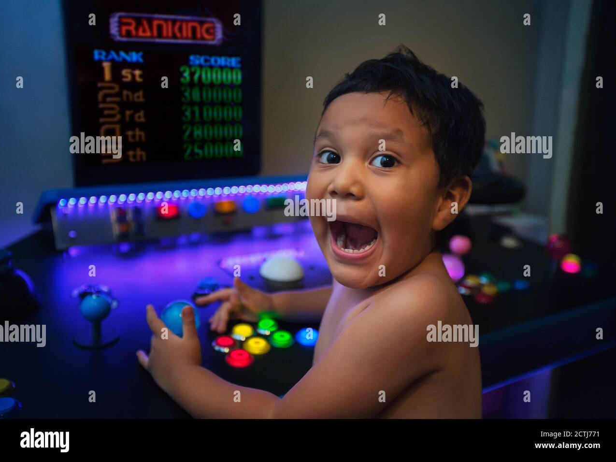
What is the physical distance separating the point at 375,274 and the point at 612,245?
1448mm

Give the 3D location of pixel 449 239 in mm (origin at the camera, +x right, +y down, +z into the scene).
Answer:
(349, 22, 1247)

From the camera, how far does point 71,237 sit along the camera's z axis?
45.9 inches

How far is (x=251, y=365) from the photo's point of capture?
713mm

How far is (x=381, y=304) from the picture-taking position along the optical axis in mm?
567

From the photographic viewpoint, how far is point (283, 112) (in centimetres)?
149

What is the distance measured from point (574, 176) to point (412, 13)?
91 cm

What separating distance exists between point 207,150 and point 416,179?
824mm

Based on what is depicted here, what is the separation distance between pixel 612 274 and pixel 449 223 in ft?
2.22

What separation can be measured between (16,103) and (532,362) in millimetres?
1286

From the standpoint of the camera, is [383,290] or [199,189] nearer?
[383,290]

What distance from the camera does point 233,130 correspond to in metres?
1.30

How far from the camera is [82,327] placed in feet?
2.63

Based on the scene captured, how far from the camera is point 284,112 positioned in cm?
149

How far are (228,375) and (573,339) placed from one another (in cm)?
63

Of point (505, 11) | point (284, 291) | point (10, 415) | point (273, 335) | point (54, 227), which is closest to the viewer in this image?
point (10, 415)

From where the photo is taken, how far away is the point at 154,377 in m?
0.67

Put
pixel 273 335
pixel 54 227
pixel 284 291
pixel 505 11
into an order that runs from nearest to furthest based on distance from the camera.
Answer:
pixel 273 335 < pixel 284 291 < pixel 54 227 < pixel 505 11

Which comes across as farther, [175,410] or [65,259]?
[65,259]

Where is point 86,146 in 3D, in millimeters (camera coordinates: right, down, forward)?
(-515, -197, 1177)

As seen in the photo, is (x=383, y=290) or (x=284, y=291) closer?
(x=383, y=290)

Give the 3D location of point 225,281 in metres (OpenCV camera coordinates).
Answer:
(-0.16, 0.10, 0.99)

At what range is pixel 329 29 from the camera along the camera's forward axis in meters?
1.41
